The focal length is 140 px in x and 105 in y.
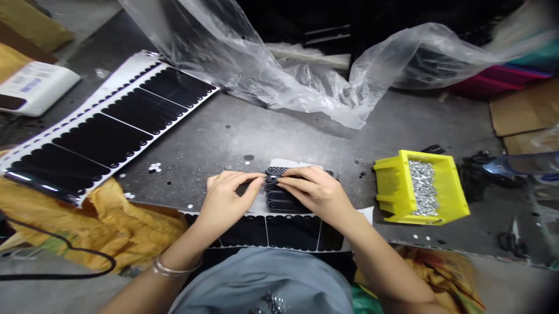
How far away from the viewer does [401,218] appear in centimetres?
25.8

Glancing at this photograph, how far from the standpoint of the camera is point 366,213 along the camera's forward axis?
0.847ft

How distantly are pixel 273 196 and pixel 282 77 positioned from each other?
0.341 meters

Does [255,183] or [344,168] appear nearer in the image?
[255,183]

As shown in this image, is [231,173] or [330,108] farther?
[330,108]

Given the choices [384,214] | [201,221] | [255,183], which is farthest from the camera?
[384,214]

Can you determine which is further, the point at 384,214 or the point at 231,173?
the point at 384,214

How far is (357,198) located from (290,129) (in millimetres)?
257

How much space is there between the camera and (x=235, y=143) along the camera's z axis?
0.309 meters

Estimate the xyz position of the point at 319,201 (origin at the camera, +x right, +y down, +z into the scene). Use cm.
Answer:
(6.3, 8.0, 19.2)

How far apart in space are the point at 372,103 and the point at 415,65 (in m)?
0.159

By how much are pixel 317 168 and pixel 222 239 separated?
0.303m

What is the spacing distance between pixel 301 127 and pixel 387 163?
217 millimetres

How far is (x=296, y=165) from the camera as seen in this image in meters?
0.308

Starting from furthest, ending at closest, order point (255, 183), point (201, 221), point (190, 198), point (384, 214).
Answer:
point (384, 214) → point (190, 198) → point (255, 183) → point (201, 221)

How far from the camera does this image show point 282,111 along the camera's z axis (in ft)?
1.151

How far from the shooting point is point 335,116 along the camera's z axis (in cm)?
29.9

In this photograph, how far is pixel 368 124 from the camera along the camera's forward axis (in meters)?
0.382

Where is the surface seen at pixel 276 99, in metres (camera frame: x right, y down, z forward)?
(0.005, -0.185, 0.333)

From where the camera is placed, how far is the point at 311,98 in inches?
11.89

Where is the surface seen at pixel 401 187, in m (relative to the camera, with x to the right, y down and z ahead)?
(0.241, 0.073, 0.262)

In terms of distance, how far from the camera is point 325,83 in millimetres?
335

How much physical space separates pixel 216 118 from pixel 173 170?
0.172 metres
